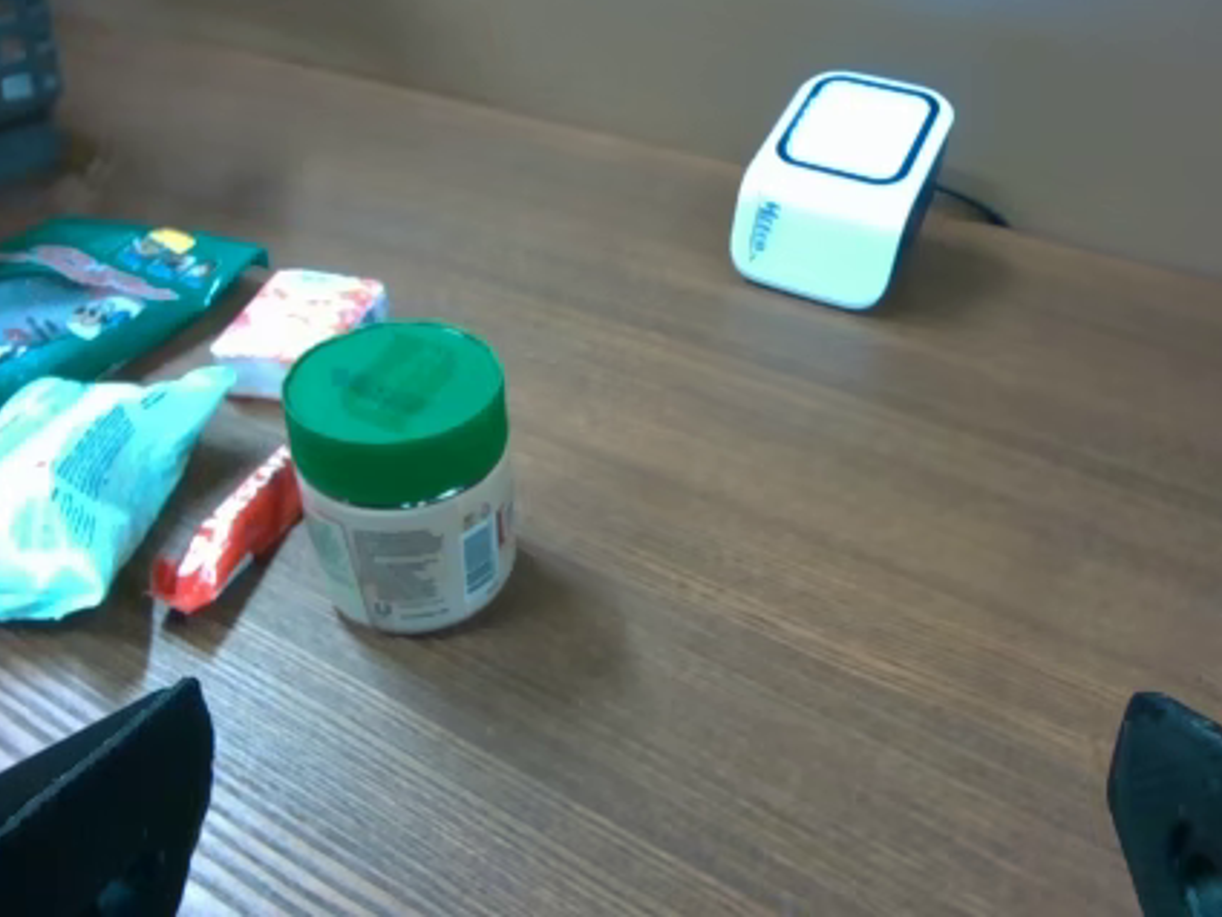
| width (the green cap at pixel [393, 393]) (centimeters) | 6.0 |
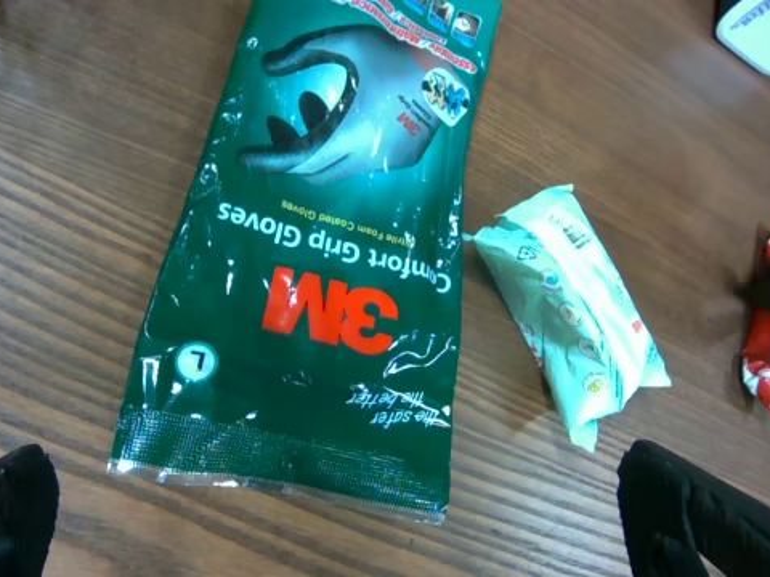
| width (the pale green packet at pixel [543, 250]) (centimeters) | 5.3 |
